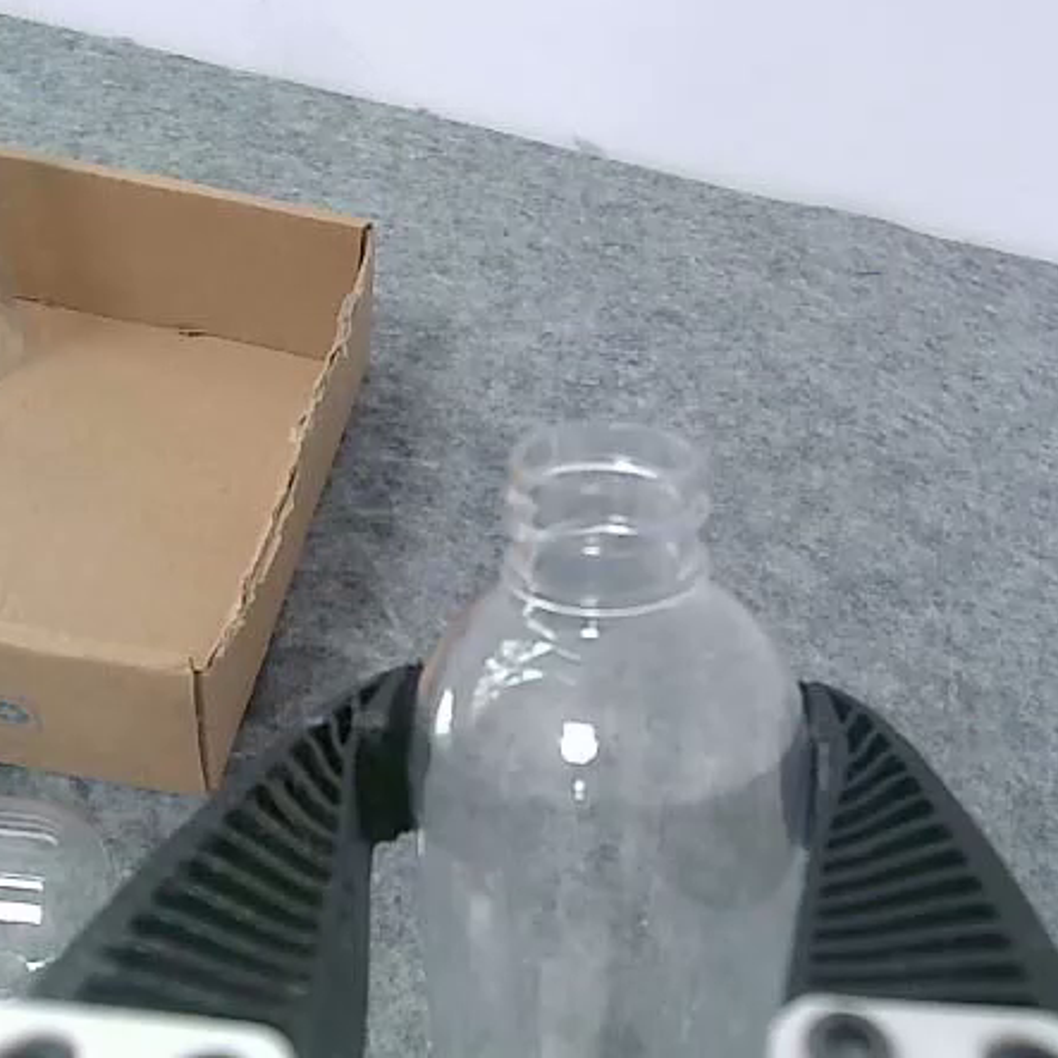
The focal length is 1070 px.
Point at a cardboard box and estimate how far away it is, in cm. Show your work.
Position in the image: (48, 555)
Opposite edges: (9, 759), (101, 169)
Apparent size = √((101 - 9)² + (759 - 169)²) = 597 px
Real size ≈ 14.7 cm
Distance = focal length × real size / apparent size = 1070 × 14.7 / 597 = 26.3 cm
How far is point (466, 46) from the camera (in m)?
0.394
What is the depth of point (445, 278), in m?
0.344
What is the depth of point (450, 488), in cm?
29.2
